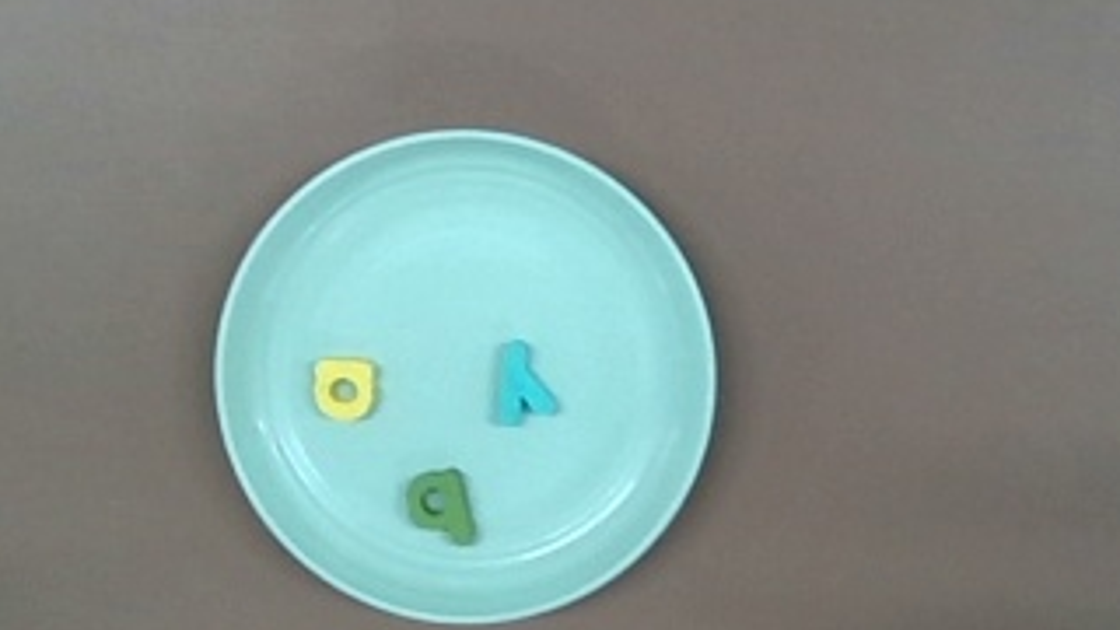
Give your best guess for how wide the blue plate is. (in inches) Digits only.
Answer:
7.8
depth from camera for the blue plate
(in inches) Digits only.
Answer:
21.7
